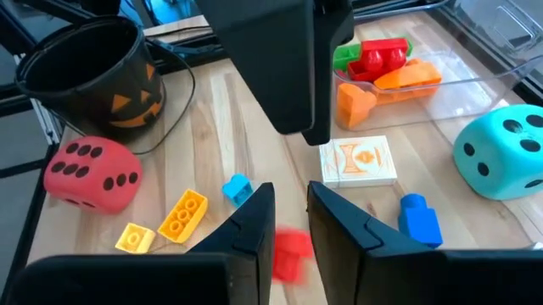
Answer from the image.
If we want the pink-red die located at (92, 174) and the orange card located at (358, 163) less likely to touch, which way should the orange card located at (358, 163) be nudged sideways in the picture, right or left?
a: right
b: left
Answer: a: right
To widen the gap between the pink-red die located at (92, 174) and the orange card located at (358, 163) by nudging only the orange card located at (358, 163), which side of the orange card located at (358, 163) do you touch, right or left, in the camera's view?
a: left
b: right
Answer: a: left
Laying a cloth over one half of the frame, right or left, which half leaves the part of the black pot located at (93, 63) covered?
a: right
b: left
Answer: b: left
